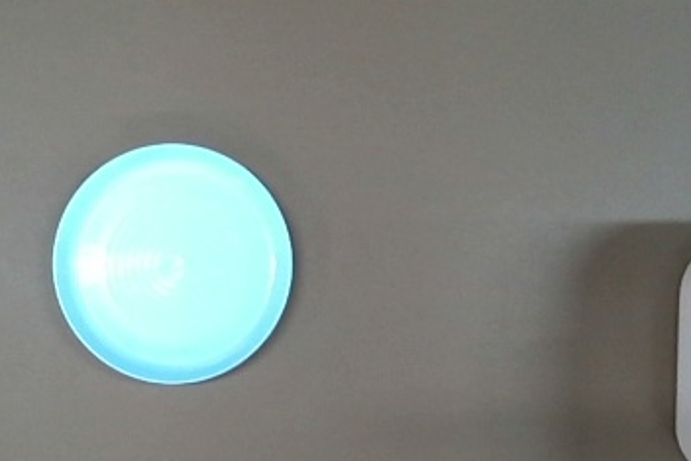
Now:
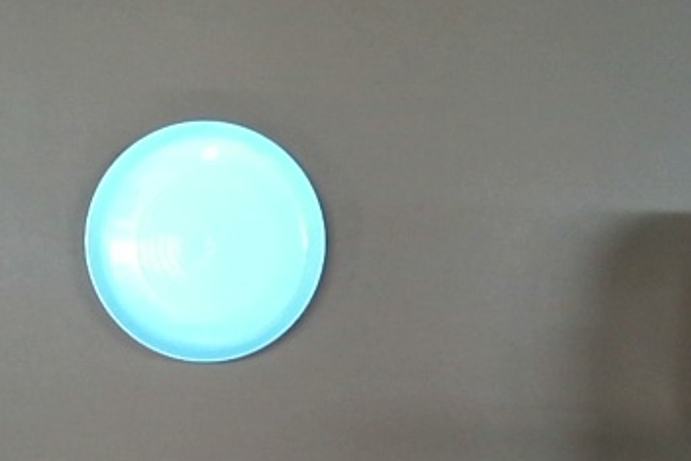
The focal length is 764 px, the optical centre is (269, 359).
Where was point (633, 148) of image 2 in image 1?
[601, 158]
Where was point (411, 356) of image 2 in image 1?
[383, 372]
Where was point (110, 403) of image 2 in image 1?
[84, 426]
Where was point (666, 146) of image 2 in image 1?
[635, 155]
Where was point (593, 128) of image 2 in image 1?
[561, 140]
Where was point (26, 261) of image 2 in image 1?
out of view
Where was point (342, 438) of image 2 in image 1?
[316, 456]
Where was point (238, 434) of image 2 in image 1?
[212, 455]
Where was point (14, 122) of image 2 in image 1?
out of view
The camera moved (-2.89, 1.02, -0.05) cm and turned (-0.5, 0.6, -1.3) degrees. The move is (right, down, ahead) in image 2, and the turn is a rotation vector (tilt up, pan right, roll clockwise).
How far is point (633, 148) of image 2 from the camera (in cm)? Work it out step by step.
In image 1: (601, 158)
Lens distortion: small
Corrected for the turn = (601, 158) rotated by (0.5, -0.6, 1.3) degrees = (597, 159)
Shift in x = 597 - 633 = -36 px
Pixels from centre = 597 - 269 = 328 px
Depth = (focal length * move right - pixels from centre * move ahead) / shift = (764 * (-2.89) - 328 * (-0.05)) / (-36) = (-2207.96 - (-16.4)) / (-36) = -2191.56 / (-36) = 60.9 cm
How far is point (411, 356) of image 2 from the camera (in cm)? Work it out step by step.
In image 1: (383, 372)
Lens distortion: small
Corrected for the turn = (383, 372) rotated by (0.5, -0.6, 1.3) degrees = (375, 368)
Shift in x = 375 - 411 = -36 px
Pixels from centre = 375 - 269 = 106 px
Depth = (focal length * move right - pixels from centre * move ahead) / shift = (764 * (-2.89) - 106 * (-0.05)) / (-36) = (-2207.96 - (-5.3)) / (-36) = -2202.66 / (-36) = 61.2 cm
